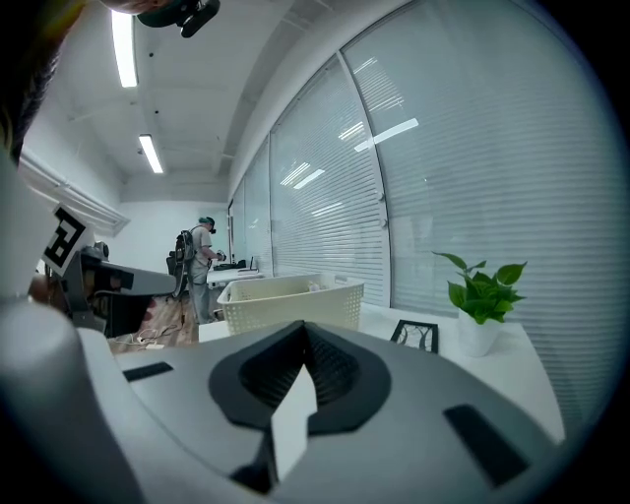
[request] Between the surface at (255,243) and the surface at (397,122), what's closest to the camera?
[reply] surface at (397,122)
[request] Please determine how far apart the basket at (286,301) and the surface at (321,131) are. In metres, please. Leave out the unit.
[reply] 1.02
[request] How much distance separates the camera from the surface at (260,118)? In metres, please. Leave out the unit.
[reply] 1.71
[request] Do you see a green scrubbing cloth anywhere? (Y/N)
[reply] N
